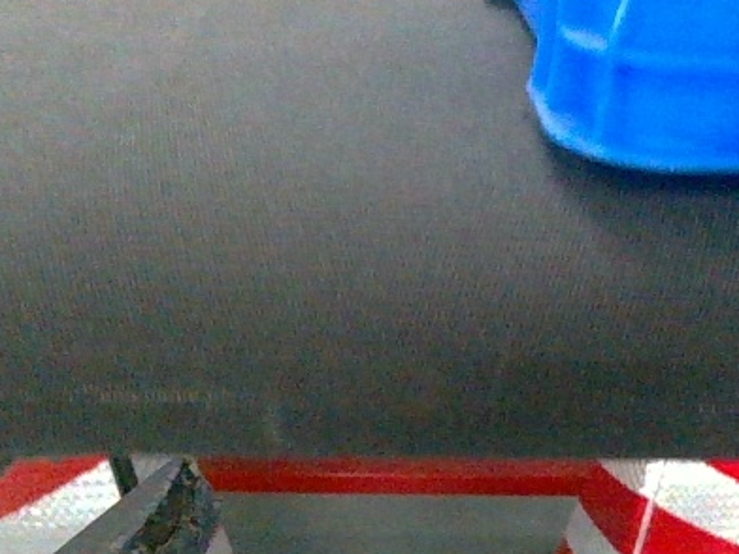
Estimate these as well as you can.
Tell me the distance from the viewpoint to pixel (692, 23). Use metres. Format: JSON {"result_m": 0.17}
What's the distance from my viewpoint to pixel (557, 277)? Use metres. Format: JSON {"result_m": 0.17}
Tell me the distance from the camera to pixel (317, 245). Use metres. Format: JSON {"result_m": 0.18}
Let me check the distance from pixel (10, 436) to pixel (692, 23). Use metres. Format: JSON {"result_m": 0.18}
Q: distance between pixel (557, 277) and pixel (560, 355)? Use metres. Format: JSON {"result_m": 0.02}
